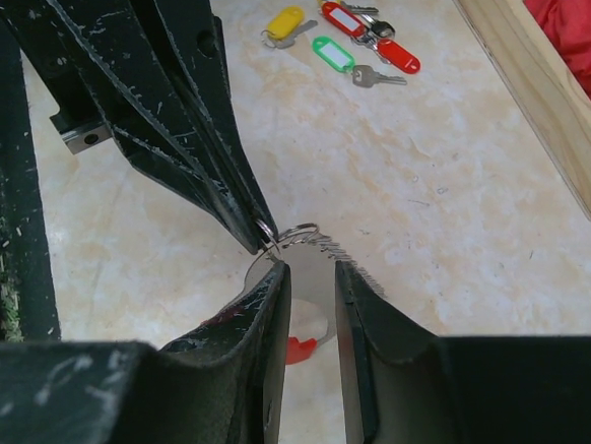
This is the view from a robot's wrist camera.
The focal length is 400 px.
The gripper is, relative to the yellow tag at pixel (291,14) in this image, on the right.
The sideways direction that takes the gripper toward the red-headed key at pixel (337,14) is right.
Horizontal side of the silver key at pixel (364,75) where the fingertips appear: left
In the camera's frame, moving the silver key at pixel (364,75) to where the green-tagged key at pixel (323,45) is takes 0.039m left, 0.032m up and 0.006m forward.
